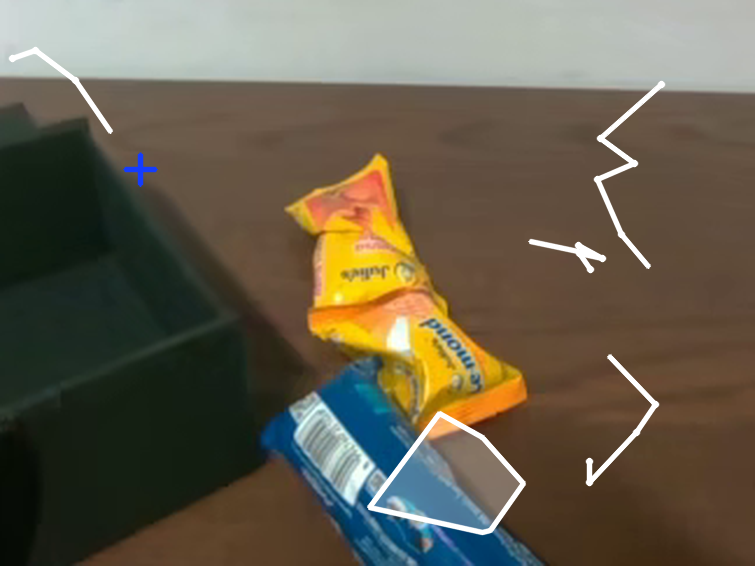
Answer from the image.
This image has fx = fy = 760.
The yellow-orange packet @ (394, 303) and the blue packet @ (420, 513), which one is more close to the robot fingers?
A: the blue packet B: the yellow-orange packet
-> A: the blue packet
